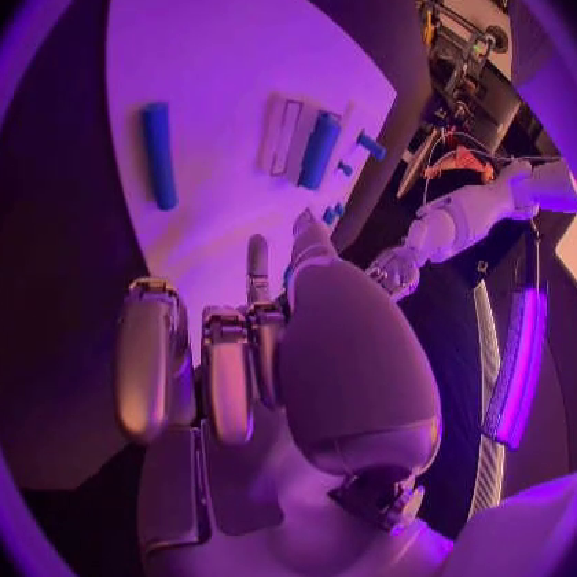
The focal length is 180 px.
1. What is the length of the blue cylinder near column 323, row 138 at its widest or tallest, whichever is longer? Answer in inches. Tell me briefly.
Measured along its longest side, the blue cylinder near column 323, row 138 is about 2.4 inches.
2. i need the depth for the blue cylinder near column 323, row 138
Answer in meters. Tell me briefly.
From the lens, the blue cylinder near column 323, row 138 is about 0.139 meters away.
